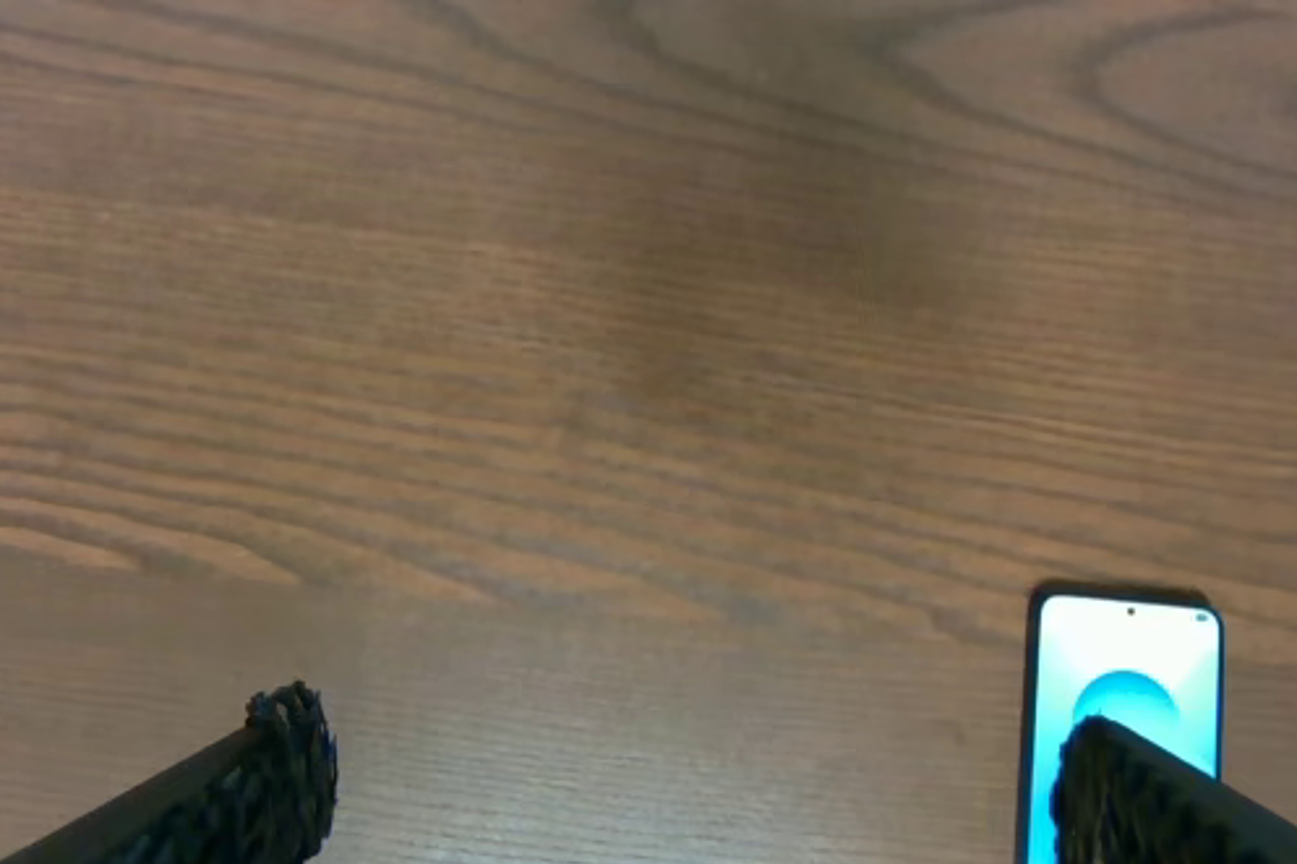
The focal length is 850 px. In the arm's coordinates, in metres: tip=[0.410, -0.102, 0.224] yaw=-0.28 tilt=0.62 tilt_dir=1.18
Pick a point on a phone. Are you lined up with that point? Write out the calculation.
Phone: at (1120, 638)
Where the gripper would land if lowered vertically: (640, 657)
Offset right in the picture ~ 0.184 m
Offset up in the picture ~ 0.008 m
Picture right, in the arm's axes = (cos(yaw), sin(yaw)) = (cos(-0.28), sin(-0.28)) = (0.961, -0.276)
Picture up, in the arm's axes = (-sin(yaw), cos(yaw)) = (0.276, 0.961)
Move = offset right * picture right + offset up * picture up = 0.184 * (0.961, -0.276) + 0.008 * (0.276, 0.961) = (0.179, -0.043) m
Target = tip + move = (0.410, -0.102) + (0.179, -0.043) = (0.589, -0.145) m
Distance to move = sqrt(0.179**2 + (-0.043)**2) = 0.184 m
Lined up (within 0.02 m)? 0.184 >= 0.02, so no
